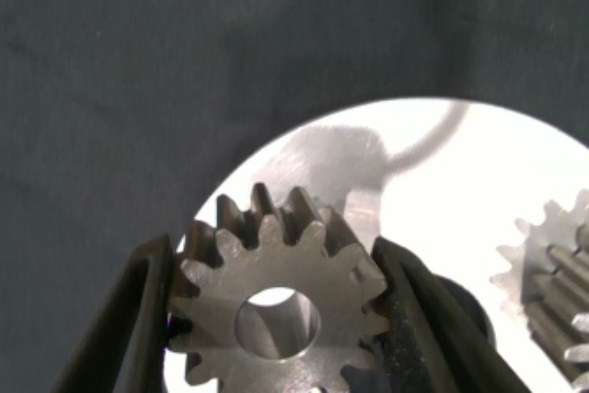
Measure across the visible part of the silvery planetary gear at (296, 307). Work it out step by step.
True size ≈ 4.1 cm
Endpoints: (176, 277), (383, 329)
Apparent size = √((383 − 176)² + (329 − 277)²) = 213 px
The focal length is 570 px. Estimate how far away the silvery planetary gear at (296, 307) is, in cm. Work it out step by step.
Distance = focal length × true size ÷ apparent size = 570 × 4.1 ÷ 213 = 11.0 cm
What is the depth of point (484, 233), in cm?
14.4
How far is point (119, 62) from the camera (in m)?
0.15
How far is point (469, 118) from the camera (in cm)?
13.7
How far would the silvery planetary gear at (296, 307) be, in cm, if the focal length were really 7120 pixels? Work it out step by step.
Distance = focal length × true size ÷ apparent size = 7120 × 4.1 ÷ 213 = 137.1 cm
